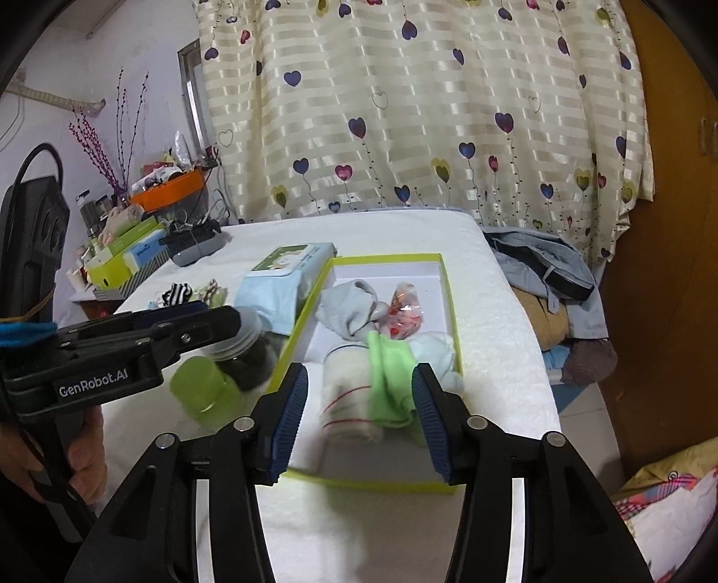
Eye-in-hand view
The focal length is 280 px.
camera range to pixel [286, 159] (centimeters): 69.6
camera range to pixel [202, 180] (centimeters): 84.1
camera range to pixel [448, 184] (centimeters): 71.5
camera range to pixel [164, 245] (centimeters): 65.5
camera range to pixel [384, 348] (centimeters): 20.4
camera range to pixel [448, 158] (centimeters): 66.5
